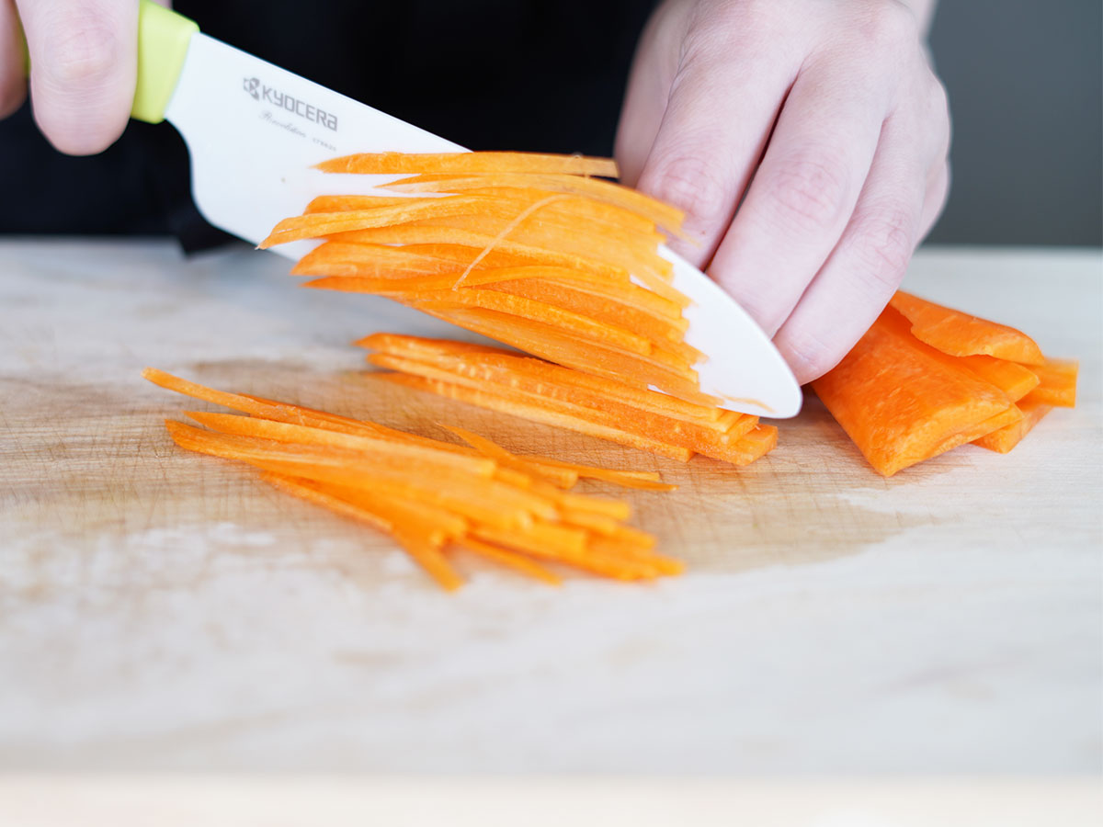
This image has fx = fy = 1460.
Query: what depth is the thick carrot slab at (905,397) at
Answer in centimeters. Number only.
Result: 27.5
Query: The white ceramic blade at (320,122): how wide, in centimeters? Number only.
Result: 3.5
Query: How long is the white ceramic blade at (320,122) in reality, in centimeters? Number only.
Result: 14.0
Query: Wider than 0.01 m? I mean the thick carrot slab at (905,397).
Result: Yes.
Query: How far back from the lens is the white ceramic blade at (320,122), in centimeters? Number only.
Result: 28.9
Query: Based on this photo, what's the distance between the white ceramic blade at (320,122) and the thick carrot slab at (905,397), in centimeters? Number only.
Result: 12.6
